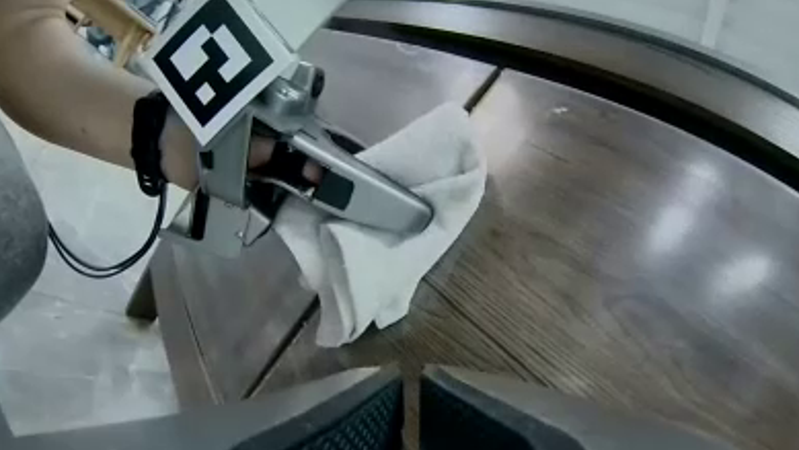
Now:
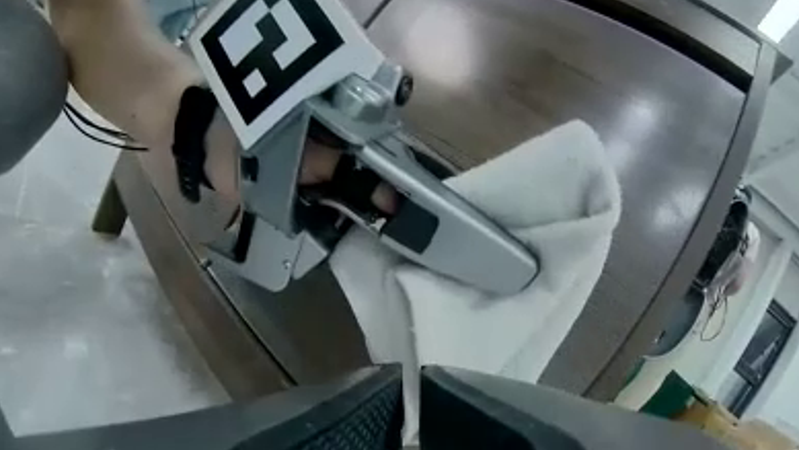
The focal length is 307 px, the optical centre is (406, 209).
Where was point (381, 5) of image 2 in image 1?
hidden
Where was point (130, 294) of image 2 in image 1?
[154, 394]
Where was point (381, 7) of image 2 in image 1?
hidden
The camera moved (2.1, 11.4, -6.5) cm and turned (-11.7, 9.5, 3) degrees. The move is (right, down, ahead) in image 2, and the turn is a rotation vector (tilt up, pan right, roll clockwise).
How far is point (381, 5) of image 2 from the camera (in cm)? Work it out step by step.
Same point in image 1: hidden, so can't triangulate
Estimated depth ~ 34.1 cm
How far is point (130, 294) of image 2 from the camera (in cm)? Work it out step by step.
Same point in image 1: (154, 394)
Lens distortion: too large to triangulate
Estimated depth ~ 46.4 cm
